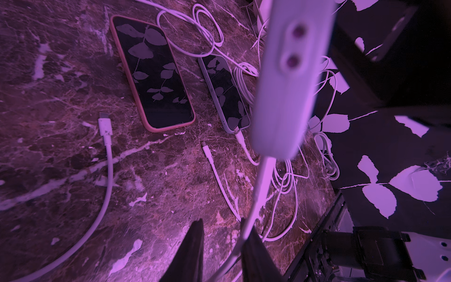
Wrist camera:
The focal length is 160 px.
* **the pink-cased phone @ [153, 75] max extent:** 15.9cm
